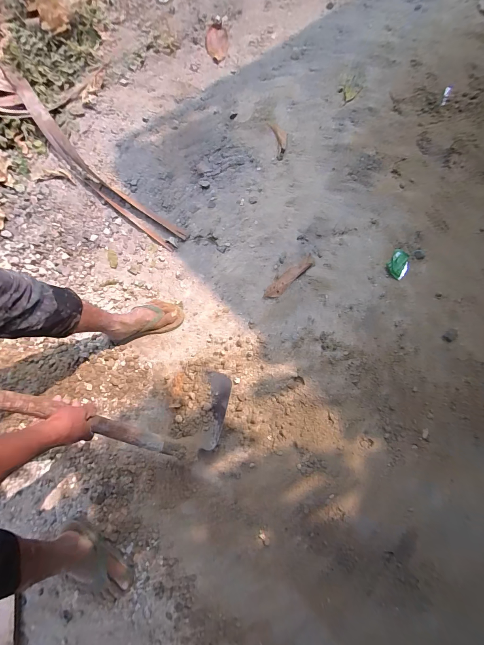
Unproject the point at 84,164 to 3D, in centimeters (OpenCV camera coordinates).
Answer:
(-61.3, -61.3, 111.7)

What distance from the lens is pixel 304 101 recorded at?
4.011 ft

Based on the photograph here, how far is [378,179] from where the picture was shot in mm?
1100

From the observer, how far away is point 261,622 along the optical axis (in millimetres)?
783

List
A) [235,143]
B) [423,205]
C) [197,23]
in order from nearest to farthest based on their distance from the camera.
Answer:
1. [423,205]
2. [235,143]
3. [197,23]

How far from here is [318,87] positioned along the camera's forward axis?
4.107ft

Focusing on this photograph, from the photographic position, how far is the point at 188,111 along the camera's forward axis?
119.6 centimetres

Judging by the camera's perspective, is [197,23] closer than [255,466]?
No

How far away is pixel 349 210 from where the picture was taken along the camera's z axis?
1066 millimetres

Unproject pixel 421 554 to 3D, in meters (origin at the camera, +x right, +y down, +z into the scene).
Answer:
(0.459, 0.594, 0.736)

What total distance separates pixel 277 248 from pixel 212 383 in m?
0.53

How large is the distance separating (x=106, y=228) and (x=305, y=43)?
1.23m

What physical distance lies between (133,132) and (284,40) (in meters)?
0.82

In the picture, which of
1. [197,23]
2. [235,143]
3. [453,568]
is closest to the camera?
[453,568]

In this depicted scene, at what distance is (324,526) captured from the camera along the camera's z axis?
819mm

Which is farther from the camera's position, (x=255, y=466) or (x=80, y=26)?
(x=80, y=26)

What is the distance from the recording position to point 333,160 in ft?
3.77

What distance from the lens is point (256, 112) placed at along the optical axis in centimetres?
120.0

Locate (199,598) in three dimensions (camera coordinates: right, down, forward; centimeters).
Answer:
(-12.0, 77.1, 80.4)

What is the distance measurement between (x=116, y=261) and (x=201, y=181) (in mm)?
451

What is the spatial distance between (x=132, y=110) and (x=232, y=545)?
1609 millimetres

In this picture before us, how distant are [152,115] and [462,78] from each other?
130.5 centimetres

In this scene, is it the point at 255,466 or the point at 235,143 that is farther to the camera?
the point at 235,143
